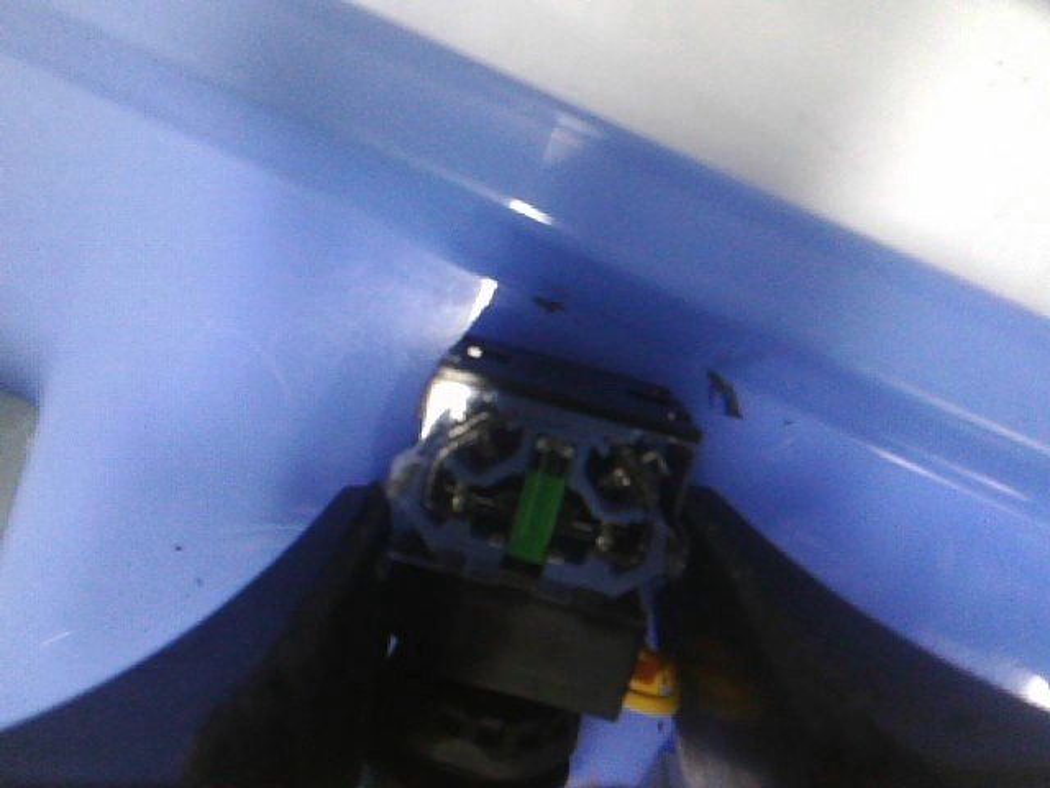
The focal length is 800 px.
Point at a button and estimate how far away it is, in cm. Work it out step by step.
Pixel: (542, 493)
Endpoints: (521, 560), (549, 471)
Size in the image = sqrt((549 - 521)**2 + (560 - 471)**2) = 93 px
Actual size ~ 1.2 cm
Depth = focal length * actual size / size in the image = 800 * 1.2 / 93 = 10.3 cm
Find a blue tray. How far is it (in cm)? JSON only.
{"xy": [246, 329], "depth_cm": 13.1}
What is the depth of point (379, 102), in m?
0.096
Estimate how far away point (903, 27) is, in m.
0.119
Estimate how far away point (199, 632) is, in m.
0.080
